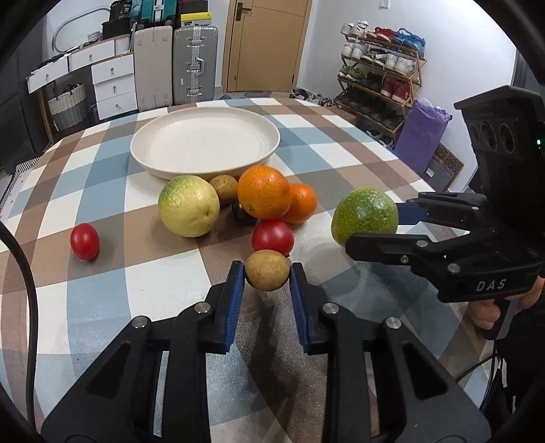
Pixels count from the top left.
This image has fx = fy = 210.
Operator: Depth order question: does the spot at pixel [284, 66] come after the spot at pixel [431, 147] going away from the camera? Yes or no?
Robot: Yes
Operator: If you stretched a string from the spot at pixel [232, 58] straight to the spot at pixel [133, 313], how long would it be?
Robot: 2664 millimetres
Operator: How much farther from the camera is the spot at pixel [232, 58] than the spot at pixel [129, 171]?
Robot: 1699 millimetres
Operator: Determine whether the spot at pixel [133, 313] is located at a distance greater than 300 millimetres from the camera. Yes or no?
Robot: No
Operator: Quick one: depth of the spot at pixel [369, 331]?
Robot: 66 millimetres
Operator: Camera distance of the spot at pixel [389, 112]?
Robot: 1484 millimetres
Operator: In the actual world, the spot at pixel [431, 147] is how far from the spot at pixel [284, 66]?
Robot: 2094 millimetres
